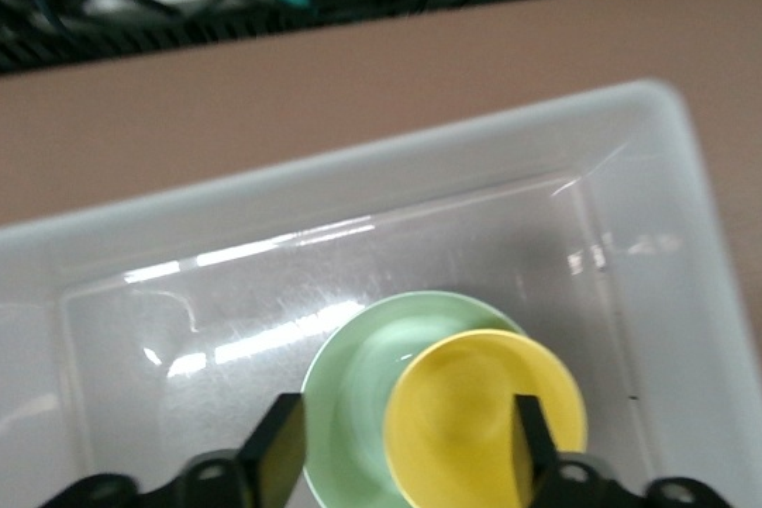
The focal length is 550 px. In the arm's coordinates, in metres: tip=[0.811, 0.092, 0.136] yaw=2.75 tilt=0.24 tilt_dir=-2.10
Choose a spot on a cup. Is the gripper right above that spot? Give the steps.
Cup: at (466, 411)
Spot straight below the gripper: (412, 404)
Offset right in the image ≈ 0.025 m
Offset up in the image ≈ -0.008 m
Image right, in the arm's axes = (cos(yaw), sin(yaw)) = (cos(2.75), sin(2.75)) = (-0.924, 0.382)
Image up, in the arm's axes = (-sin(yaw), cos(yaw)) = (-0.382, -0.924)
Move = offset right × image right + offset up × image up = 0.025 × (-0.924, 0.382) + (-0.008) × (-0.382, -0.924) = (-0.020, 0.017) m
New position = tip + move = (0.811, 0.092) + (-0.020, 0.017) = (0.791, 0.109) m
Length of the move = √((-0.020)² + 0.017²) = 0.026 m
Lined up (within 0.02 m)? 0.026 ≥ 0.02, so no
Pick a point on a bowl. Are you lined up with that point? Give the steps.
Bowl: at (348, 379)
Spot straight below the gripper: (412, 404)
Offset right in the image ≈ -0.036 m
Offset up in the image ≈ 0.005 m
Image right, in the arm's axes = (cos(yaw), sin(yaw)) = (cos(2.75), sin(2.75)) = (-0.924, 0.382)
Image up, in the arm's axes = (-sin(yaw), cos(yaw)) = (-0.382, -0.924)
Move = offset right × image right + offset up × image up = -0.036 × (-0.924, 0.382) + 0.005 × (-0.382, -0.924) = (0.031, -0.018) m
New position = tip + move = (0.811, 0.092) + (0.031, -0.018) = (0.842, 0.074) m
Length of the move = √(0.031² + (-0.018)²) = 0.036 m
Lined up (within 0.02 m)? 0.036 ≥ 0.02, so no
